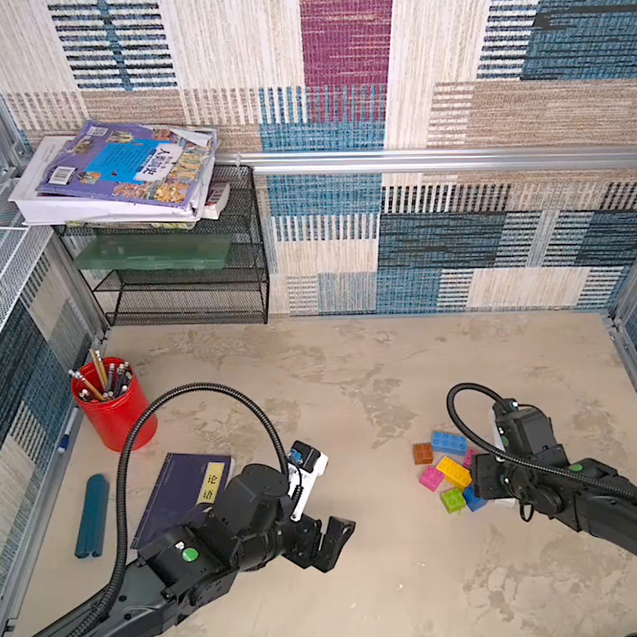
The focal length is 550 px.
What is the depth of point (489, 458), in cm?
81.4
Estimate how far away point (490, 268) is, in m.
1.190
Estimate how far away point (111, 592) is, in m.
0.501
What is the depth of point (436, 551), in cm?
89.8
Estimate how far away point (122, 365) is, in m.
0.933
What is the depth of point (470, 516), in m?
0.943
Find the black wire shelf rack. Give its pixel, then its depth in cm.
(215, 267), 96.2 cm
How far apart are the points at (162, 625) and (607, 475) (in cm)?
50.6
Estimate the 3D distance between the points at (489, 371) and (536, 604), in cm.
46.8
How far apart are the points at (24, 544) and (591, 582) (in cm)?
96.5
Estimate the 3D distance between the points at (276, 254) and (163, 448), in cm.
45.2
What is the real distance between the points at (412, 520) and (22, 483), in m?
0.693
